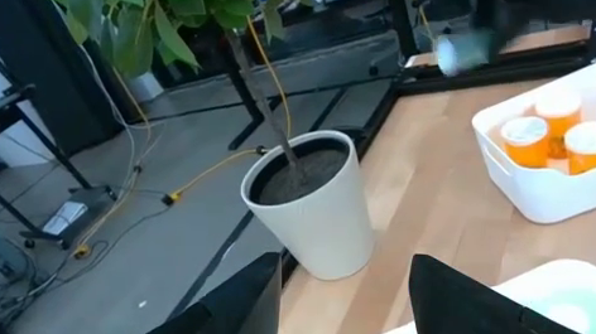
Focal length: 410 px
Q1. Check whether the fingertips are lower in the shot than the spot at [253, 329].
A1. No.

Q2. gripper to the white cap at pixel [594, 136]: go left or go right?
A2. Right.

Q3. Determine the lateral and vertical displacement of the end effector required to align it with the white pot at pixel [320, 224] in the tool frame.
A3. 2 mm left / 109 mm down.

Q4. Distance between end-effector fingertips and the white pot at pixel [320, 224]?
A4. 314 mm.

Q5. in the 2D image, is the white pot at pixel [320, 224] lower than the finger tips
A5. No.

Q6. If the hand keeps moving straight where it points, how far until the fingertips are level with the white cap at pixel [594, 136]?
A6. 304 mm.

